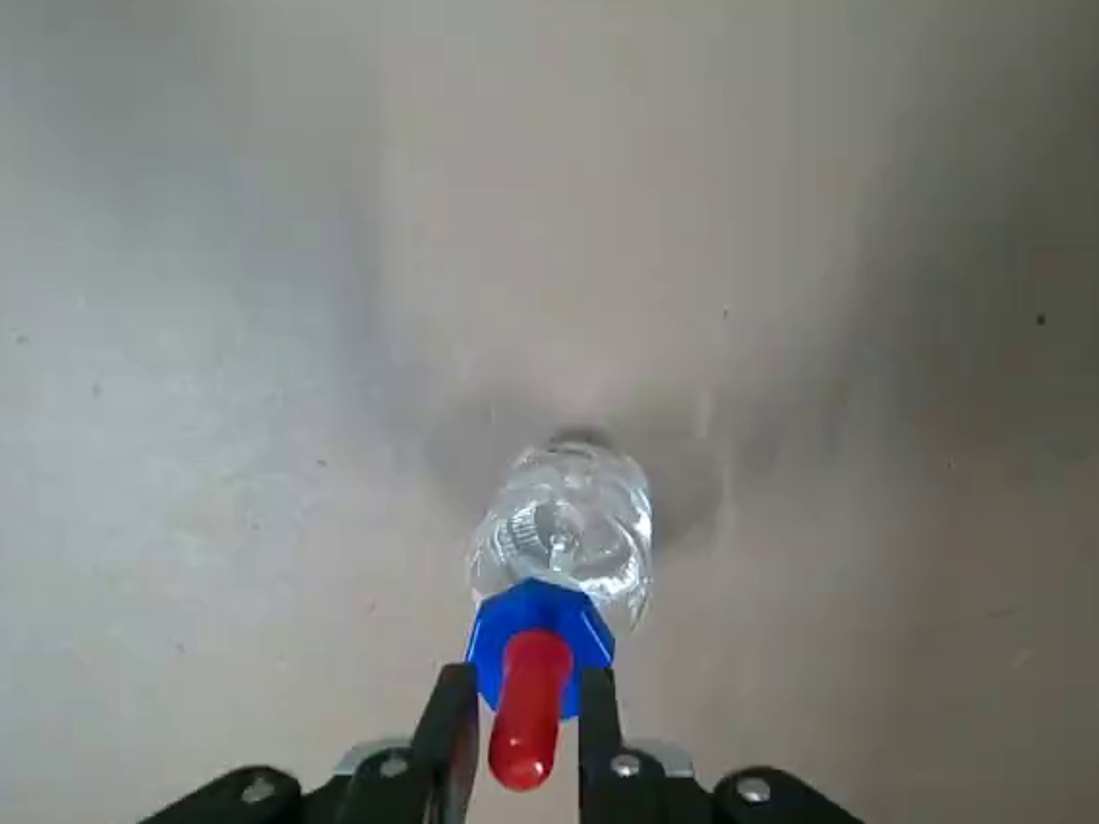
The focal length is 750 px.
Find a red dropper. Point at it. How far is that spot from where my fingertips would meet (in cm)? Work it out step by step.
Where the fingertips would meet: at (530, 703), depth ≈ 15.6 cm
Red dropper: at (523, 732), depth ≈ 14.6 cm
Forward = object depth - fingertip depth = 14.6 - 15.6 = -1.0 cm
Right of the fingertips ≈ -0.1 cm
Down from the fingertips ≈ 0.2 cm
Straight-line distance = √(forward² + right² + down²) = √((-1.0)² + (-0.1)² + 0.2²) = 1.0 cm
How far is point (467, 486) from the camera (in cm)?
27.8
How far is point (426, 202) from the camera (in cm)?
25.2
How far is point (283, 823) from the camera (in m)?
0.102
